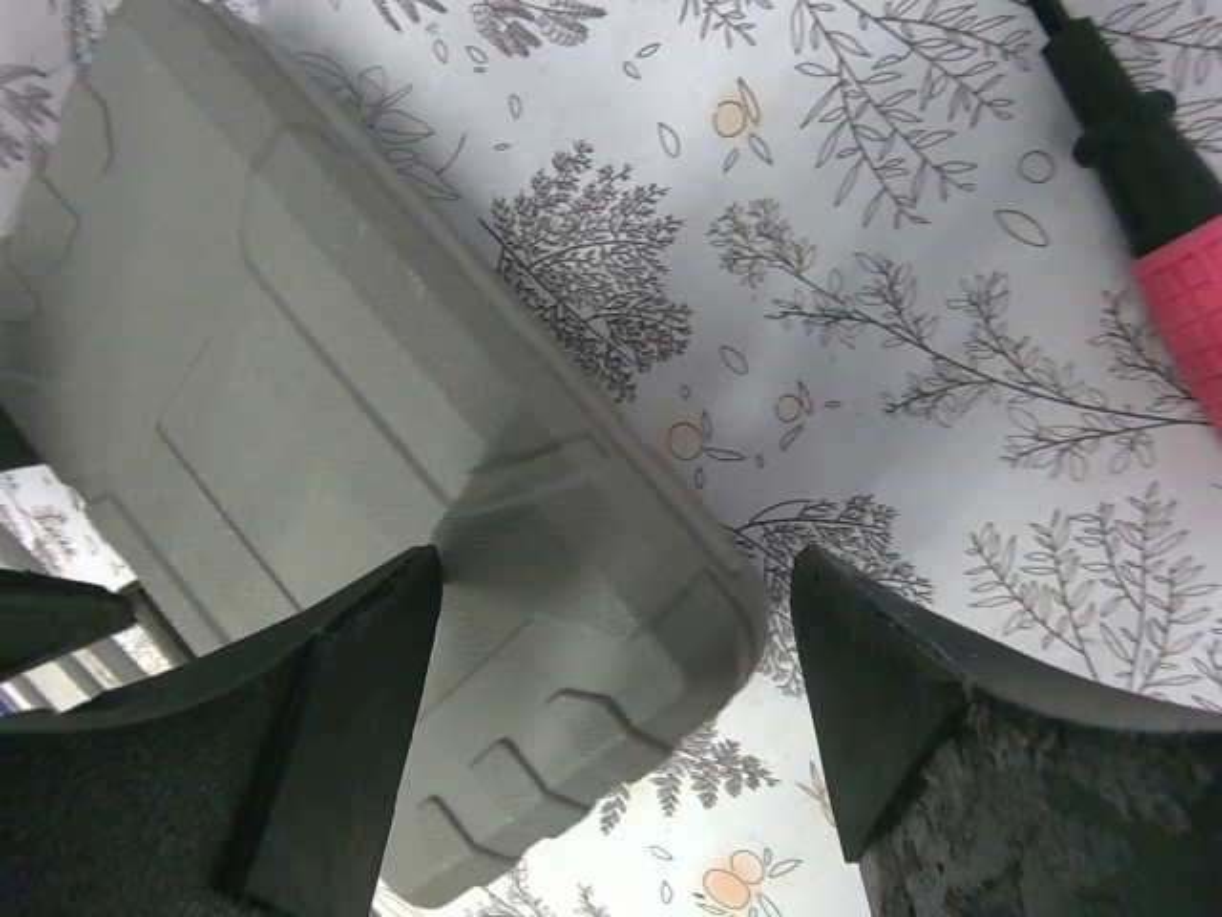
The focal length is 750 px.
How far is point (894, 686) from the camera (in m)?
0.092
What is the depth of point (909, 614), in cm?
10.2
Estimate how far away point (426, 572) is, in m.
0.136
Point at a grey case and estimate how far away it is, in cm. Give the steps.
Position in the image: (287, 386)
Edges: (63, 114), (619, 782)
Size in the image = √((619 − 63)² + (782 − 114)²) = 869 px
Actual size ≈ 19.5 cm
Distance from the camera = focal length × actual size ÷ size in the image = 750 × 19.5 ÷ 869 = 16.8 cm
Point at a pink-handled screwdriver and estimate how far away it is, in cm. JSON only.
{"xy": [1165, 191], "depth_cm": 12.6}
